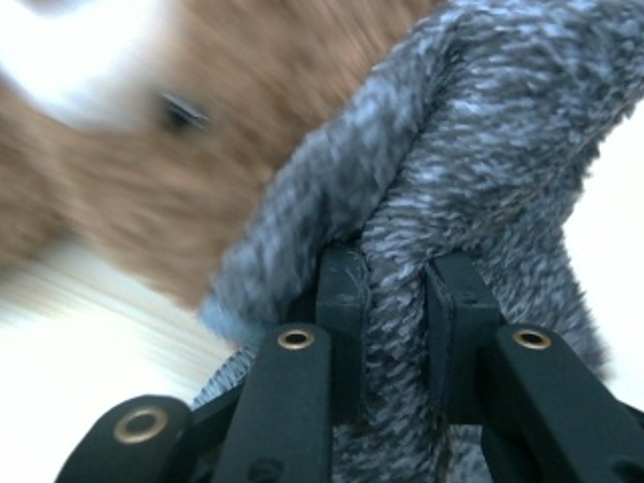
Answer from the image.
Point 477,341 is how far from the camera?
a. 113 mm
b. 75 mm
b. 75 mm
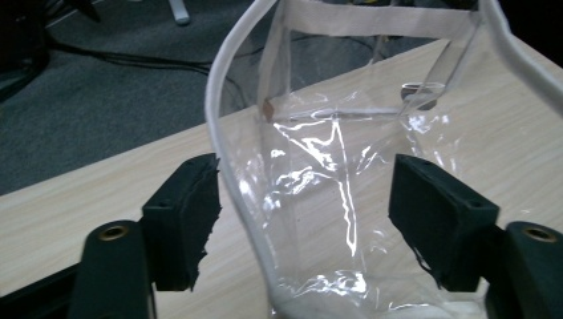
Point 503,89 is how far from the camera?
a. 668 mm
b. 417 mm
b. 417 mm
